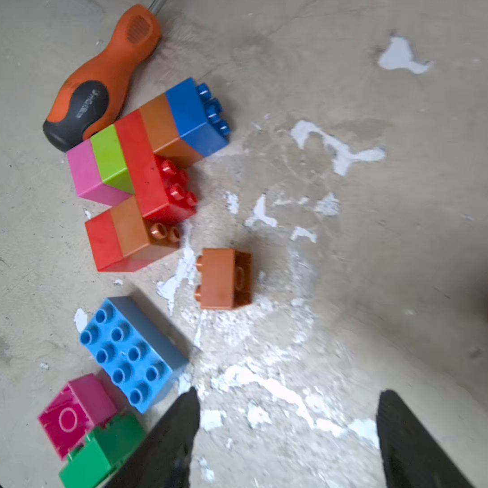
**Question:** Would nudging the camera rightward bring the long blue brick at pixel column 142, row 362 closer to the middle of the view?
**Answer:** no

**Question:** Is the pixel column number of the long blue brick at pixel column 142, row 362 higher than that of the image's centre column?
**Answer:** no

